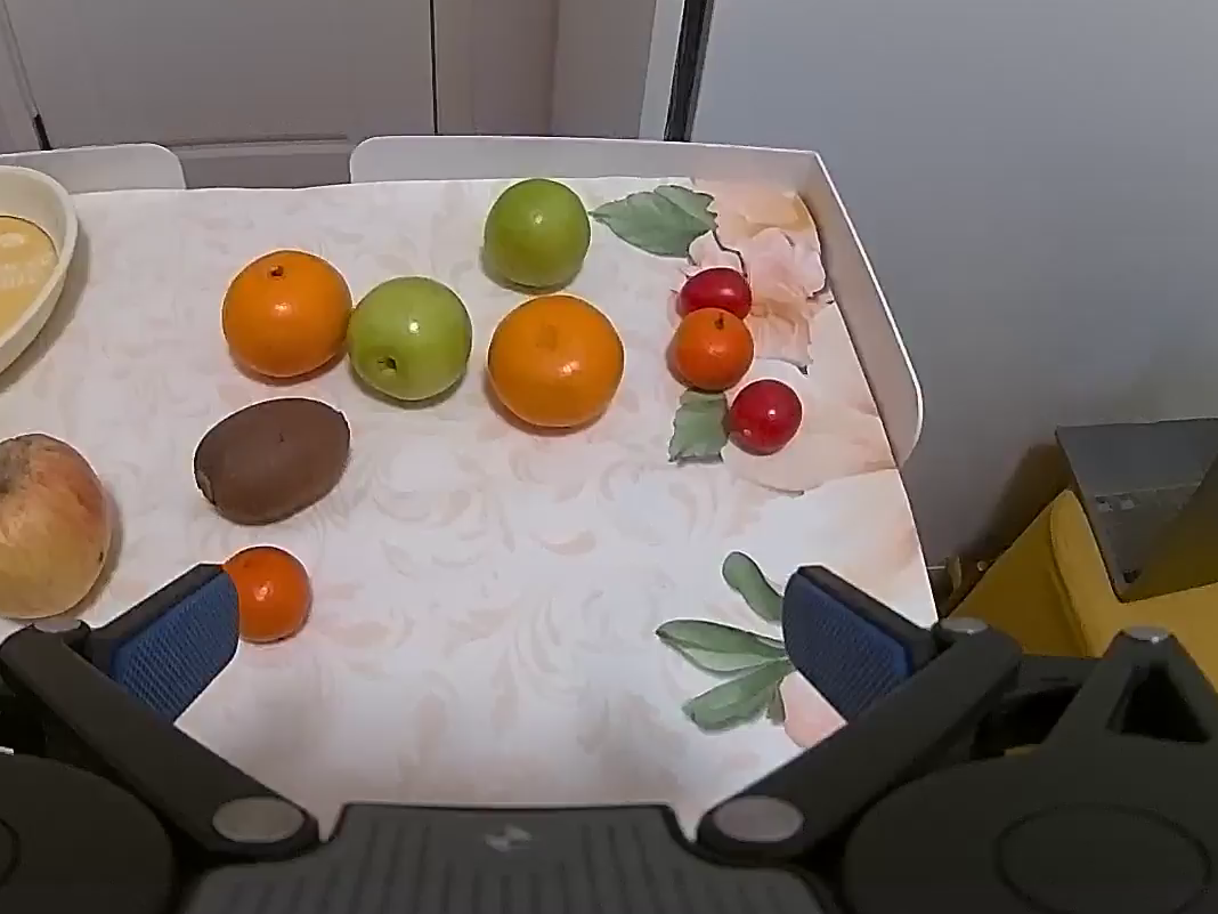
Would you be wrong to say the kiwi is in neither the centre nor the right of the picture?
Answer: no
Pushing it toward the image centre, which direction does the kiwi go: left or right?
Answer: right
